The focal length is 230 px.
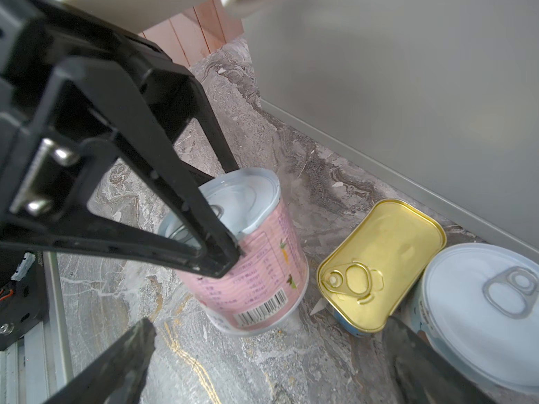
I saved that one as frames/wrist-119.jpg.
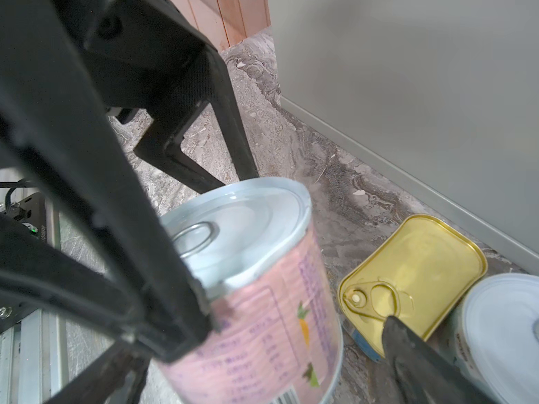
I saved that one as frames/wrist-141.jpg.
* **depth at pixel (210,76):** 10.8cm
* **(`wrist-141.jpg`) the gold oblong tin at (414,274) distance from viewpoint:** 16.4cm
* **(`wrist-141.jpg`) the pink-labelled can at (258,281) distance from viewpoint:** 5.6cm
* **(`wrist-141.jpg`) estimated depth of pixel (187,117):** 11.8cm
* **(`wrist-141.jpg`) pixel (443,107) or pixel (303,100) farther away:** pixel (303,100)
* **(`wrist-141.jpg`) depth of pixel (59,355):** 22.5cm
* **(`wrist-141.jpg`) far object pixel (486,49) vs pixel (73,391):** pixel (486,49)
